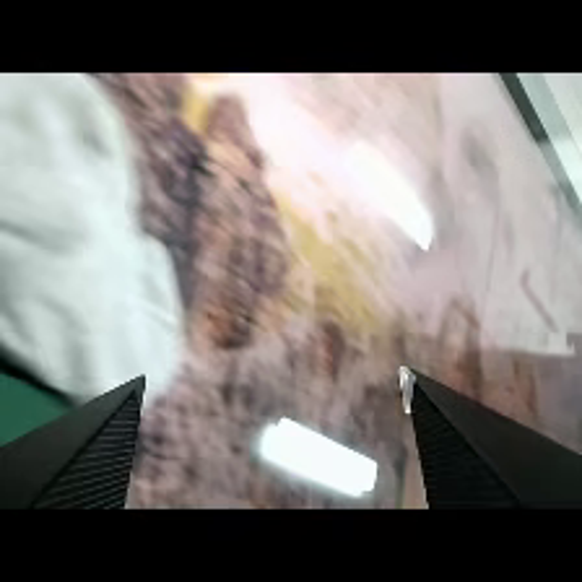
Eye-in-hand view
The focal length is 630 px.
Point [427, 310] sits 75.3 cm from the camera.
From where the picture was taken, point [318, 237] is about 59.1 cm away.
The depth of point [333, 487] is 59.4 cm.
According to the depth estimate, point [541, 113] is 106.0 cm from the camera.
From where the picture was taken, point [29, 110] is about 37.9 cm away.
